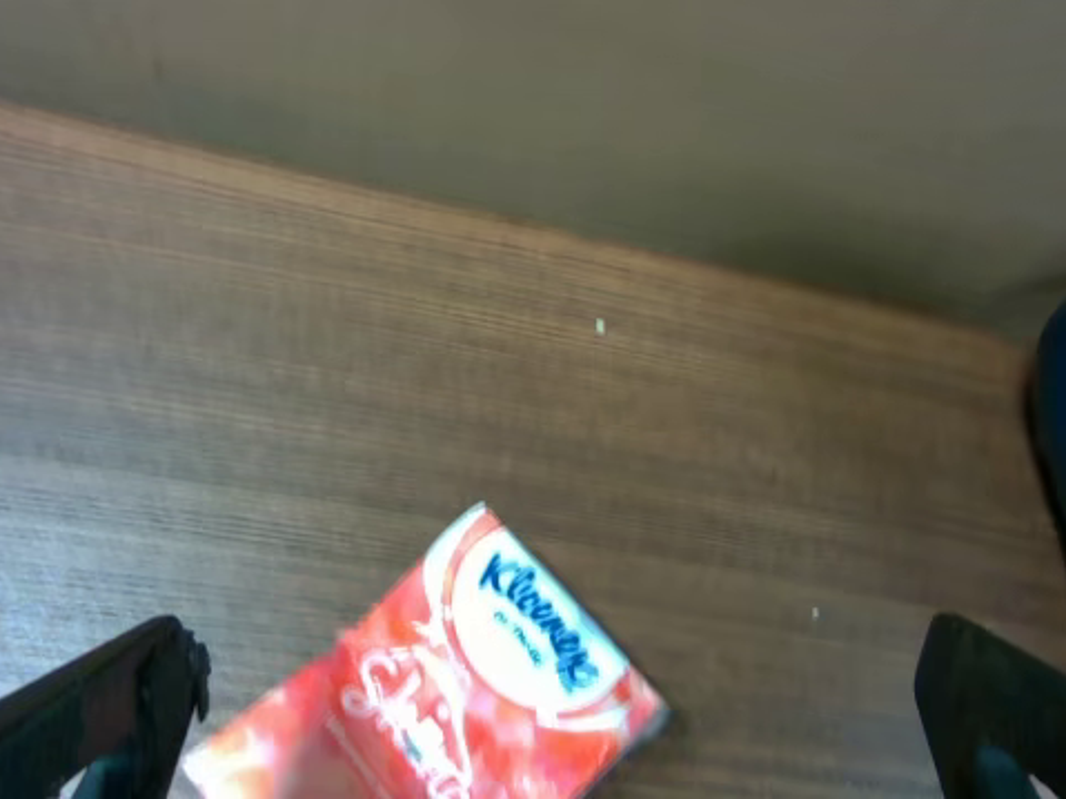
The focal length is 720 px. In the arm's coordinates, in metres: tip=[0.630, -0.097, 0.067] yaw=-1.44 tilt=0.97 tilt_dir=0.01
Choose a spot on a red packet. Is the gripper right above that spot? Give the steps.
Red packet: at (477, 699)
Where the gripper would land: (514, 693)
Gap right in the image ≈ -0.006 m
Gap up in the image ≈ -0.001 m
Image right, in the arm's axes = (cos(yaw), sin(yaw)) = (cos(-1.44), sin(-1.44)) = (0.130, -0.991)
Image up, in the arm's axes = (-sin(yaw), cos(yaw)) = (0.991, 0.130)
Move = gap right × image right + gap up × image up = -0.006 × (0.130, -0.991) + (-0.001) × (0.991, 0.130) = (-0.002, 0.006) m
Goal = tip + move = (0.630, -0.097) + (-0.002, 0.006) = (0.628, -0.091) m
Distance to move = √((-0.002)² + 0.006²) = 0.006 m
Lined up (within 0.02 m)? 0.006 < 0.02, so yes
